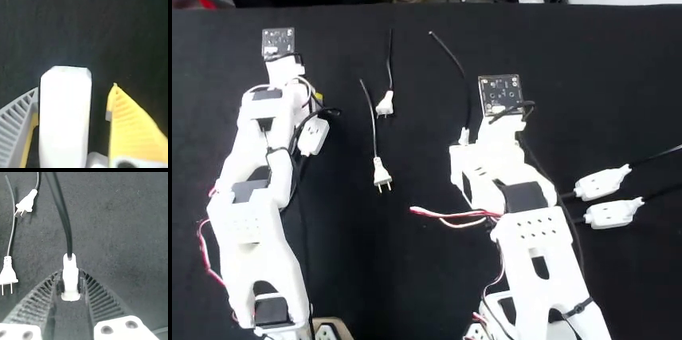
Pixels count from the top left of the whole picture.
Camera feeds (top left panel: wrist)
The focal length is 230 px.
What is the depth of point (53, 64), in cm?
13.4
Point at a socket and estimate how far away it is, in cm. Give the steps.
Pixel: (64, 128)
Opposite edges: (39, 124), (89, 125)
Size in the image = √((89 − 39)² + (125 − 124)²) = 50 px
Physical size ≈ 2.2 cm
Distance = focal length × physical size ÷ size in the image = 230 × 2.2 ÷ 50 = 10.1 cm
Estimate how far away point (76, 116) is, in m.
0.096
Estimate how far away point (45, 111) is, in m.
0.100
